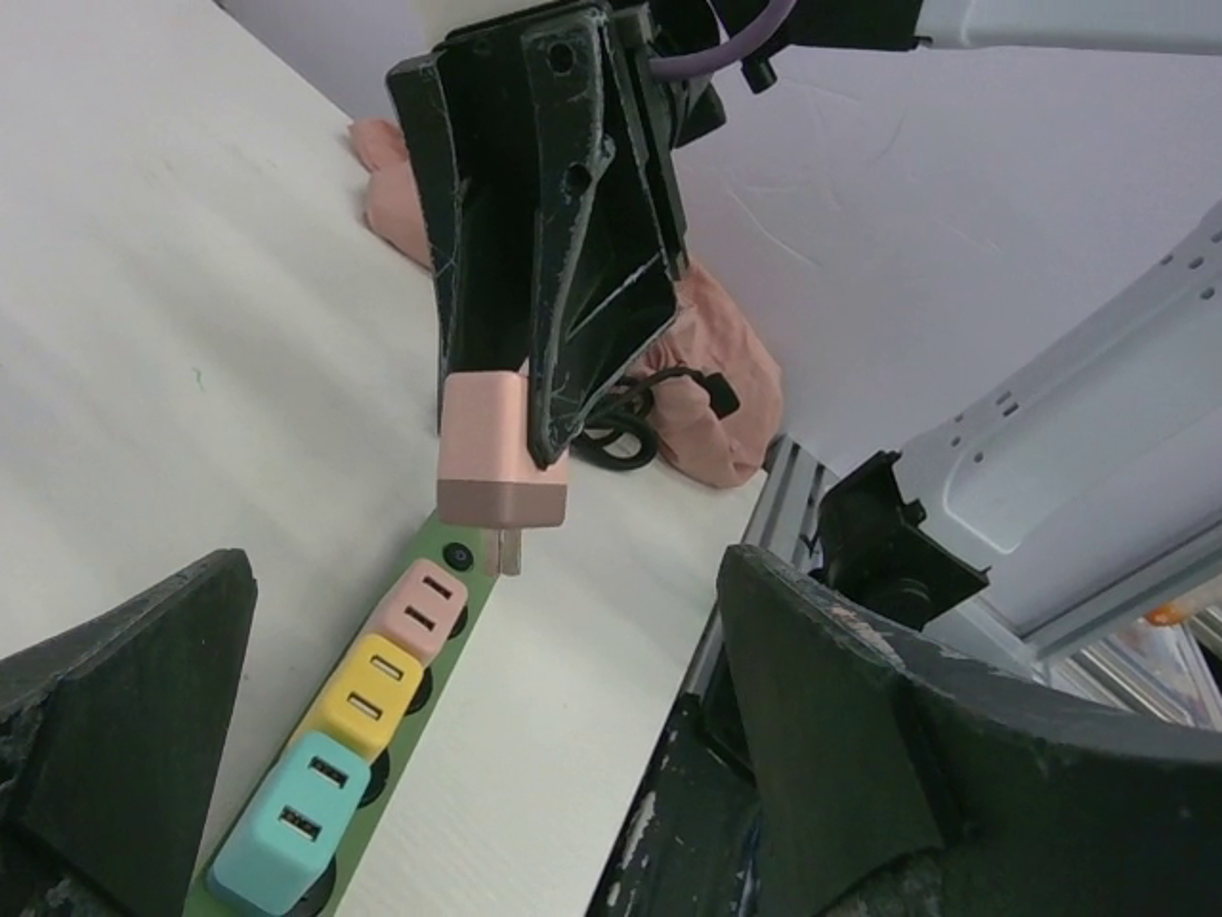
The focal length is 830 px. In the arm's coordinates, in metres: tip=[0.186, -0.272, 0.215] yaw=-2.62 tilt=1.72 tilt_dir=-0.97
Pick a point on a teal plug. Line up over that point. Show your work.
Teal plug: pixel (277, 851)
Going straight down, the gripper lands at: (262, 848)
Gap right in the image ≈ 0.004 m
Gap up in the image ≈ 0.000 m
Image right, in the arm's axes = (cos(yaw), sin(yaw)) = (cos(-2.62), sin(-2.62)) = (-0.867, -0.498)
Image up, in the arm's axes = (-sin(yaw), cos(yaw)) = (0.498, -0.867)
Move = gap right × image right + gap up × image up = 0.004 × (-0.867, -0.498) + 0.000 × (0.498, -0.867) = (-0.003, -0.002) m
Target = tip + move = (0.186, -0.272) + (-0.003, -0.002) = (0.183, -0.274) m
Distance to move = √((-0.003)² + (-0.002)²) = 0.004 m
Lined up already (within 0.02 m)? 0.004 < 0.02, so yes
